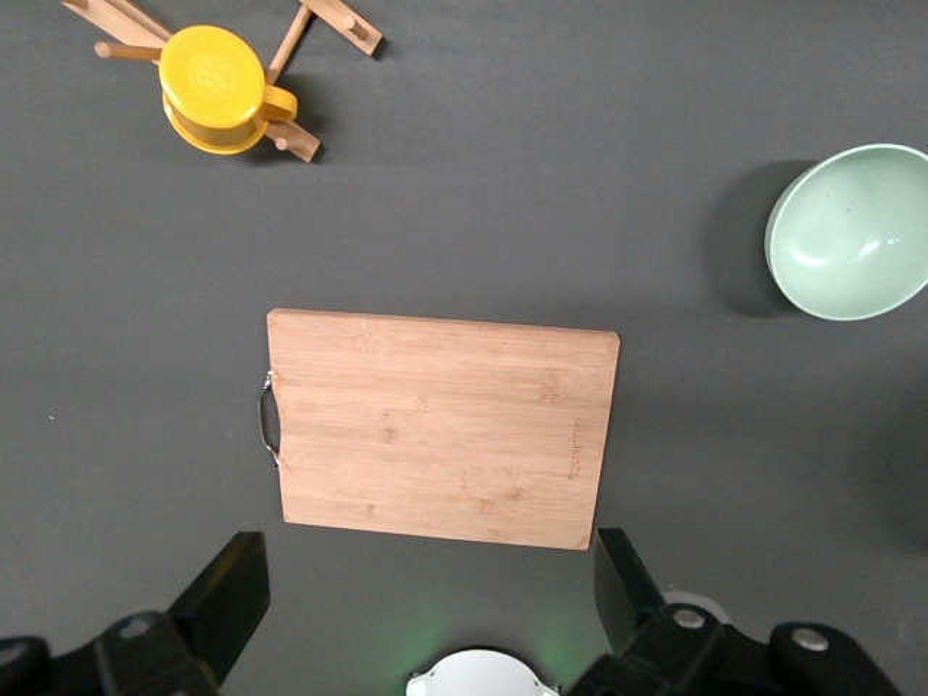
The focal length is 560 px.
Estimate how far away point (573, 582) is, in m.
0.62
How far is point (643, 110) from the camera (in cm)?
45.8
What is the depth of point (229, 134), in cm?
40.5
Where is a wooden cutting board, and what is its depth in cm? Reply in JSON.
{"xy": [427, 427], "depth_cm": 55.7}
